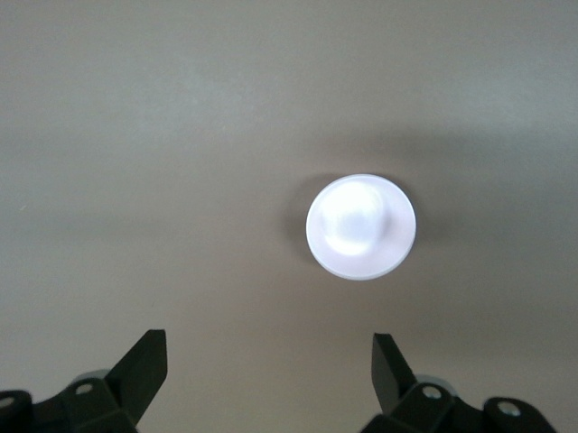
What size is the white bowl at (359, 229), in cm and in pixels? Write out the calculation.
Actual size ≈ 12.4 cm
Edge pixels: (306, 227), (415, 227)
Apparent size = 415 - 306 = 109 px
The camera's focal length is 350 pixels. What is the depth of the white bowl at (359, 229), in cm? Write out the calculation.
Distance = focal length × actual size / apparent size = 350 × 12.4 / 109 = 39.8 cm
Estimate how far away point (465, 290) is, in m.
0.434
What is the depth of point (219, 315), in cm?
46.1
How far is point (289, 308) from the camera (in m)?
0.454
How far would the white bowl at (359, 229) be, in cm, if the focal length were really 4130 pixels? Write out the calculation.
Distance = focal length × actual size / apparent size = 4130 × 12.4 / 109 = 469.8 cm
